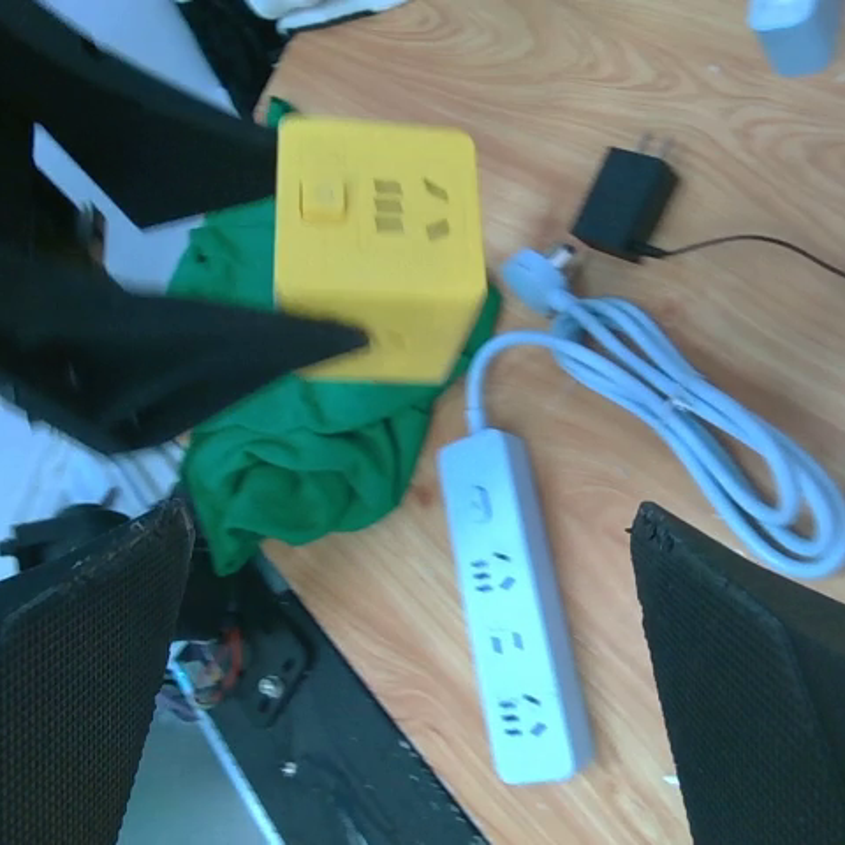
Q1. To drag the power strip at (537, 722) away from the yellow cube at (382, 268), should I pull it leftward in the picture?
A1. No.

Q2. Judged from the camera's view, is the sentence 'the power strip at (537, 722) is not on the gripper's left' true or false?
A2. True.

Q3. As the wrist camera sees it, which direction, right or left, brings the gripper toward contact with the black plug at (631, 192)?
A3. Right.

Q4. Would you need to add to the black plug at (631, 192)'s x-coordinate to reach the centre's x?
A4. No.

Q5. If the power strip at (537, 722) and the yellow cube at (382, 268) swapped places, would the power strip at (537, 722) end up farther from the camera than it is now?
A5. No.

